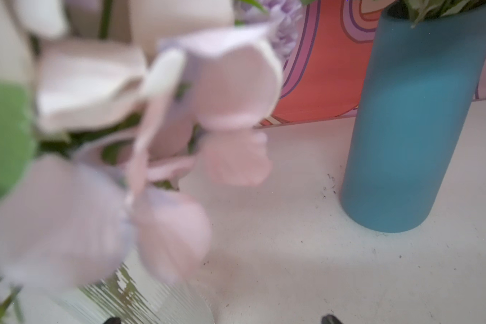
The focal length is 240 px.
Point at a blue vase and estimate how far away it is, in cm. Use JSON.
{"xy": [427, 60], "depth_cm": 17.7}
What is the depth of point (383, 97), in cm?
21.2
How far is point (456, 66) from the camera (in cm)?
17.4
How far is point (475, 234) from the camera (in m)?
0.272
